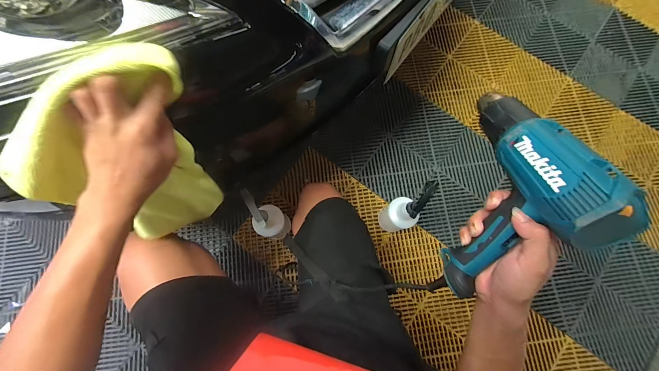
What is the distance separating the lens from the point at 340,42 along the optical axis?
43.7 cm

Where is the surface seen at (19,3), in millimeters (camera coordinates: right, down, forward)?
(-340, -200, 307)

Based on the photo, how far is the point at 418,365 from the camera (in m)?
0.464

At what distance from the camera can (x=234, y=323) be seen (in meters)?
0.514

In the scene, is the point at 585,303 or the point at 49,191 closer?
the point at 49,191

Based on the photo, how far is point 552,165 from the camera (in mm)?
282

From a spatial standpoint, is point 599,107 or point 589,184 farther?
point 599,107

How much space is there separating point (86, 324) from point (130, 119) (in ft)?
0.738

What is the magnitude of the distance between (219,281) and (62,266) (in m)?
0.268

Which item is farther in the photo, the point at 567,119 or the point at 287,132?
the point at 567,119

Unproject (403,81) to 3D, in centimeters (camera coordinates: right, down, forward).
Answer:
(27.3, -38.1, 102.4)

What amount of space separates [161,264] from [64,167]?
242 mm

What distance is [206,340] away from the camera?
0.493 m

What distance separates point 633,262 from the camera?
0.863m

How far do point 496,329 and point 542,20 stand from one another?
1.243 meters

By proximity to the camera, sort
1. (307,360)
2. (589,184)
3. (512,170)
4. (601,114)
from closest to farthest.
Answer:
1. (307,360)
2. (589,184)
3. (512,170)
4. (601,114)

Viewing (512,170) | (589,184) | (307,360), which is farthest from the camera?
(512,170)

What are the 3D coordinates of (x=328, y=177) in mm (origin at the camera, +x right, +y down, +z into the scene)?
(-5, -27, 933)

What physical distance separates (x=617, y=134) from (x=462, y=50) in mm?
607

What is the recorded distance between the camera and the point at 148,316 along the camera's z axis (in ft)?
1.555

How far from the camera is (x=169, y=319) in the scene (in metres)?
0.486

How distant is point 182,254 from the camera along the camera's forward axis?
1.744 ft

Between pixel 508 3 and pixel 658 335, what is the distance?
47.33 inches
